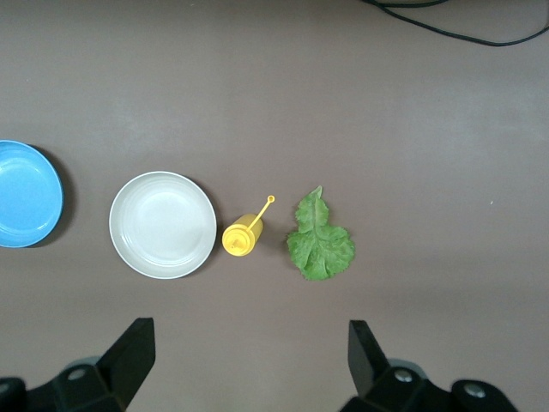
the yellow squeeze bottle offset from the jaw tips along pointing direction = 302 mm
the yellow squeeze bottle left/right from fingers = 36 mm to the left
